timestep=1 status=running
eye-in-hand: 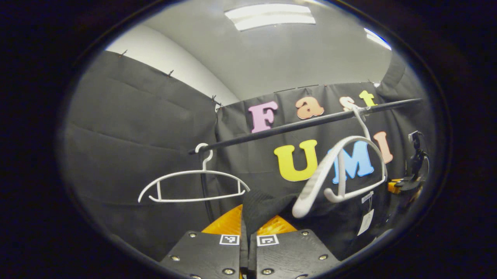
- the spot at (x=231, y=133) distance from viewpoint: 1151 millimetres.
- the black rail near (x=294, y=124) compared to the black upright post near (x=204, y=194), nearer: The black rail.
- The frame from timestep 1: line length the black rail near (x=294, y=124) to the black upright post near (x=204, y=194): 348 millimetres.
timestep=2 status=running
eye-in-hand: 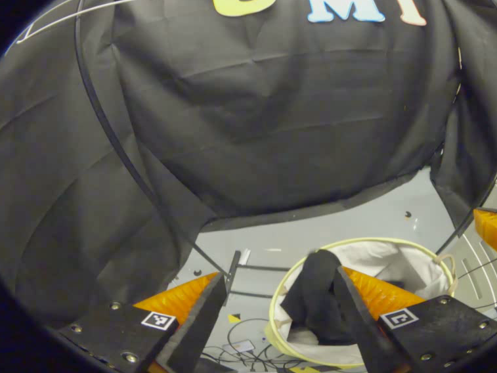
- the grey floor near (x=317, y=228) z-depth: 1084 millimetres.
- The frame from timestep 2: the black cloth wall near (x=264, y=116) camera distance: 773 millimetres.
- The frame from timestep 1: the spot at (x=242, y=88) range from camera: 2744 millimetres.
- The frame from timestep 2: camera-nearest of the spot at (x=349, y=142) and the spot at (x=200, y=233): The spot at (x=349, y=142).
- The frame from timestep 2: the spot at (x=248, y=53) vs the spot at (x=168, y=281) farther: The spot at (x=168, y=281).
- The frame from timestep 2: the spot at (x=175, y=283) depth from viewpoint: 1050 millimetres.
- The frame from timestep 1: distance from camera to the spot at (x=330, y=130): 803 millimetres.
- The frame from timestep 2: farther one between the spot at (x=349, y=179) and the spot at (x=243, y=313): The spot at (x=349, y=179).
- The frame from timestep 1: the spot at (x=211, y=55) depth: 1755 millimetres.
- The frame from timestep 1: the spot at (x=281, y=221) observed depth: 85 millimetres.
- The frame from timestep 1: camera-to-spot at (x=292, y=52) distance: 1617 millimetres.
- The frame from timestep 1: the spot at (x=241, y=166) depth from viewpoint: 971 millimetres.
